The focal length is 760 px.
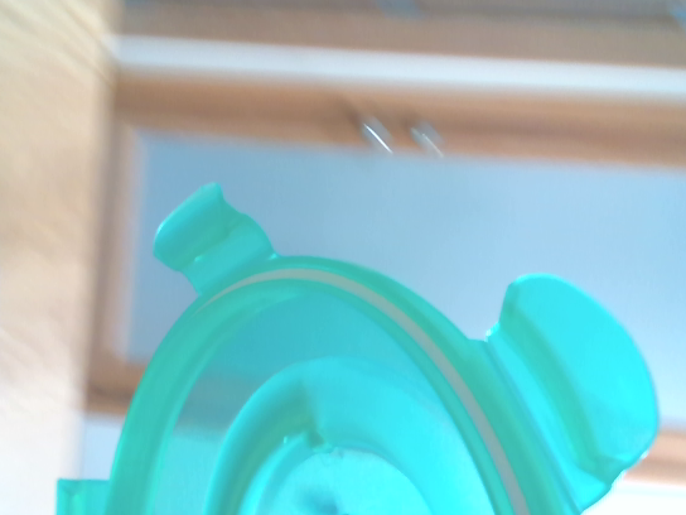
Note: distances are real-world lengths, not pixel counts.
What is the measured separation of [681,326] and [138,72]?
846mm

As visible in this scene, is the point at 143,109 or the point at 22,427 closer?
the point at 22,427

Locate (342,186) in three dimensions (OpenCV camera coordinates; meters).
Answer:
(-0.001, -0.108, 1.151)

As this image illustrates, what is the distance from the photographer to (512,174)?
110.5cm

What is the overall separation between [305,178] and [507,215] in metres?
0.304

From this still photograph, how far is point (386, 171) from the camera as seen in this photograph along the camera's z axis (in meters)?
1.136

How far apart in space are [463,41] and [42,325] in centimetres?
66.0

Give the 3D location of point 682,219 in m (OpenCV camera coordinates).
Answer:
(0.476, -0.054, 1.080)

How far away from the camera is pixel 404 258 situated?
1.163 m

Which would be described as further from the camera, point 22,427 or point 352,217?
point 352,217

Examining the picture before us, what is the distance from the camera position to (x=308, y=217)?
116.9cm

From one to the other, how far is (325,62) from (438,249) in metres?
0.328

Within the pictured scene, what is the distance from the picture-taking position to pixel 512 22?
0.959 metres

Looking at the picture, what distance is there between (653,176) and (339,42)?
0.472m

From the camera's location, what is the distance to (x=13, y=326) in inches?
19.04

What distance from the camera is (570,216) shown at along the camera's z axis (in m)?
1.108

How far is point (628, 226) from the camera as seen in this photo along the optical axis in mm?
1096

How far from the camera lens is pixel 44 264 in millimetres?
507

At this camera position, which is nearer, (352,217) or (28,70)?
(28,70)

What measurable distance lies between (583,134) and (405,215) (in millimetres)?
275

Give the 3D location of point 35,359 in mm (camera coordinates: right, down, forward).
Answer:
(-202, 67, 509)
